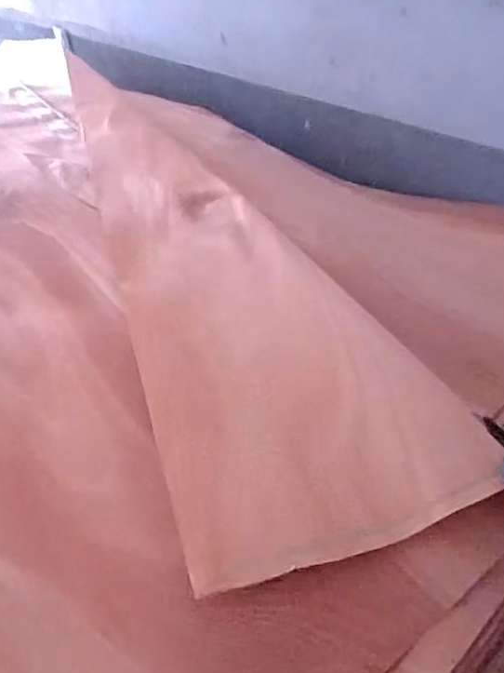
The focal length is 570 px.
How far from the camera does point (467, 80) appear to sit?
1.02 m

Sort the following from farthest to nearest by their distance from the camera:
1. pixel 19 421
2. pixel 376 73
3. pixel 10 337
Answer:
1. pixel 376 73
2. pixel 10 337
3. pixel 19 421

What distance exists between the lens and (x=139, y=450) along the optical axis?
23.12 inches

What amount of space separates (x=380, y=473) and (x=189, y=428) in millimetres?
199

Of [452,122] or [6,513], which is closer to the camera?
[6,513]

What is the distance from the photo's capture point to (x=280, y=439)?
1.934ft

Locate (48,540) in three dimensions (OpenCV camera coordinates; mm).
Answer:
(-191, 192, 539)

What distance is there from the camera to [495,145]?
3.457ft

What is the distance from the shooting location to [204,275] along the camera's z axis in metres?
0.81

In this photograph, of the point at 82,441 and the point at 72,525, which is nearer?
the point at 72,525

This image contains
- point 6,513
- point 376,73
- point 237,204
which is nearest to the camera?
point 6,513

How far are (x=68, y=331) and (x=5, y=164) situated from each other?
55.8 centimetres

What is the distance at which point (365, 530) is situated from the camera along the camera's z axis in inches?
20.15

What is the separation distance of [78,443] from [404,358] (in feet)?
1.20

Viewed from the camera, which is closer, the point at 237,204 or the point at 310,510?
the point at 310,510

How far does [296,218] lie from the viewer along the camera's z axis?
39.48 inches

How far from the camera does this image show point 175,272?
2.672 ft

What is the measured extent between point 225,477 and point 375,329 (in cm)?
25.3

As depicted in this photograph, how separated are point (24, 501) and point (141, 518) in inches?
4.96

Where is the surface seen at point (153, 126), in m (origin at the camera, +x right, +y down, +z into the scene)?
(-0.201, -0.430, 1.192)

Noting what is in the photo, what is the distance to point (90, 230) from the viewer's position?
931 mm

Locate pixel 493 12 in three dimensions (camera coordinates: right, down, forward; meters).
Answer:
(0.391, -0.524, 0.941)

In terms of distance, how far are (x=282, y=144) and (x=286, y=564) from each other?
1.11 m
